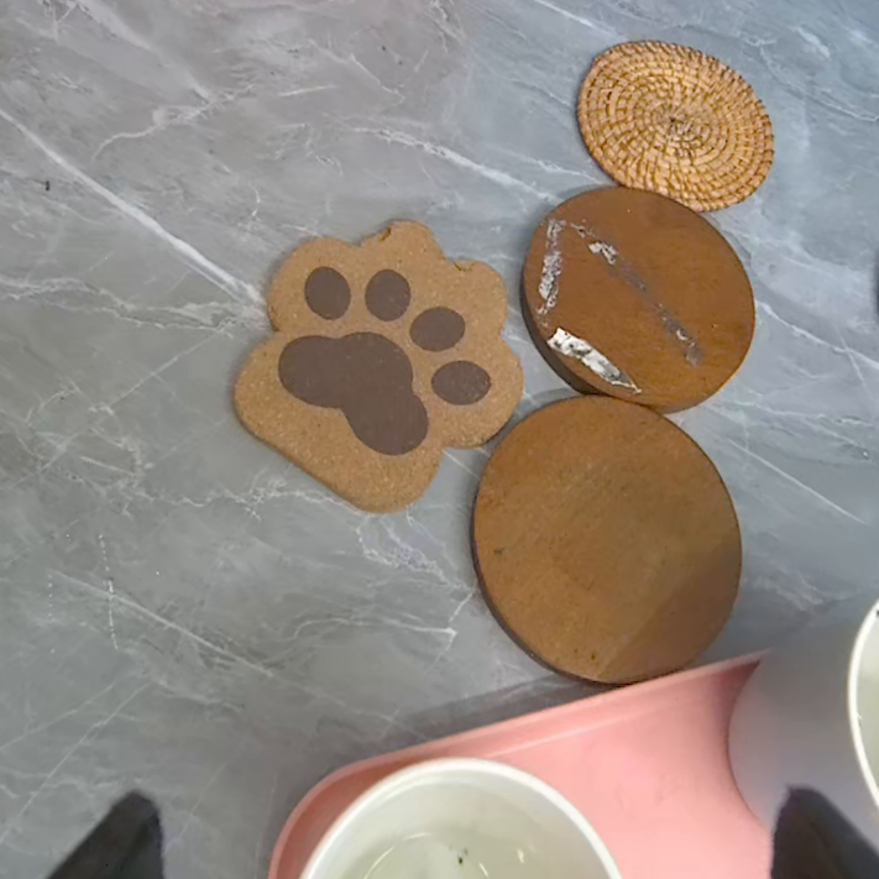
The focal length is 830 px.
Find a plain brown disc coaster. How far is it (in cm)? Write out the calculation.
Pixel: (605, 528)
Endpoints: (607, 398), (607, 683)
Apparent size = 683 - 398 = 285 px
Actual size ≈ 10.7 cm
Depth = focal length · actual size / apparent size = 830 · 10.7 / 285 = 31.2 cm
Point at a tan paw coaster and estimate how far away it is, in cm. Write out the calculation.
Pixel: (382, 378)
Endpoints: (272, 286), (494, 434)
Apparent size = √((494 - 272)² + (434 - 286)²) = 267 px
Actual size ≈ 11.2 cm
Depth = focal length · actual size / apparent size = 830 · 11.2 / 267 = 34.8 cm
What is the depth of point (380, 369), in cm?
35.1
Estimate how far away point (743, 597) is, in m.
0.34
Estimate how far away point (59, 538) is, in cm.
31.0
